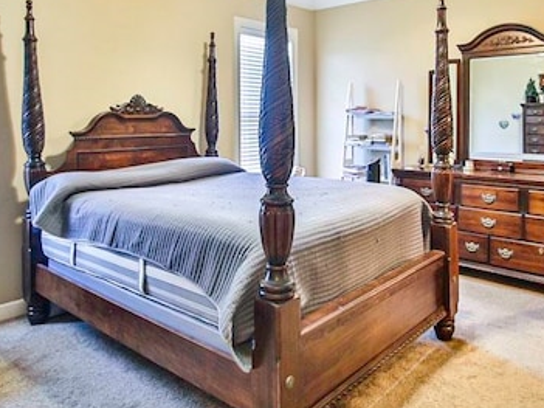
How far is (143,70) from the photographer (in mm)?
4225

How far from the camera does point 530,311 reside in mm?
3455

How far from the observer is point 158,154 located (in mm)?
4237

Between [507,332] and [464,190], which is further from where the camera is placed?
[464,190]

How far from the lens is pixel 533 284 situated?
395cm

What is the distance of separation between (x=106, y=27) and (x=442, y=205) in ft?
9.04

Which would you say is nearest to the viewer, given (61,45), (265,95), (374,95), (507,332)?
(265,95)

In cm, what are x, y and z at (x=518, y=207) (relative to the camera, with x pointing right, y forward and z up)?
(185, 380, -2)

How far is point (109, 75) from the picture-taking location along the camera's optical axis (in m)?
4.02

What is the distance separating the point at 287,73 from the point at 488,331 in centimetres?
225

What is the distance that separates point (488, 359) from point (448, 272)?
521mm

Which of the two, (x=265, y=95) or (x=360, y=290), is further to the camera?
(x=360, y=290)

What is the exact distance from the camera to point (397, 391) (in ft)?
8.16

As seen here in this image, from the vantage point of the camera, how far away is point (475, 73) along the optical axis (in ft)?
14.2

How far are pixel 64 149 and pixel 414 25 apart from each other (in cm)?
326

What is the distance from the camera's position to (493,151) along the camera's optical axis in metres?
4.27

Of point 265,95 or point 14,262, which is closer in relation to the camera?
point 265,95

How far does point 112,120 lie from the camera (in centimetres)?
398

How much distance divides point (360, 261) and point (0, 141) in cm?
254

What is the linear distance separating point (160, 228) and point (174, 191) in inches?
34.2

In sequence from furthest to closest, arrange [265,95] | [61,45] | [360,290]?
1. [61,45]
2. [360,290]
3. [265,95]

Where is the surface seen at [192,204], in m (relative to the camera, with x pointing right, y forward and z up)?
(-0.39, 2.67, 0.00)

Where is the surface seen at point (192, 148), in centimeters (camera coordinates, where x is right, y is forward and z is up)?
(-66, 447, 47)
